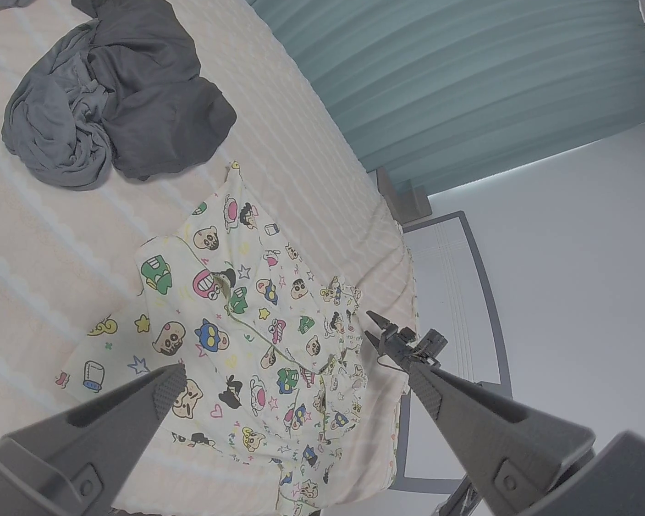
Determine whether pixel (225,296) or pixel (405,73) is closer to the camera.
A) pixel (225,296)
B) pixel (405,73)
A
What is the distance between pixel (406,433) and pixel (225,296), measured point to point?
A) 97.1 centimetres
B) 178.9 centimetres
A
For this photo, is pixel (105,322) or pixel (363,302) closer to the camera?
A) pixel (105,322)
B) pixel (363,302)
A
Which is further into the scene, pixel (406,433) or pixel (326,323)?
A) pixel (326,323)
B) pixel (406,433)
B
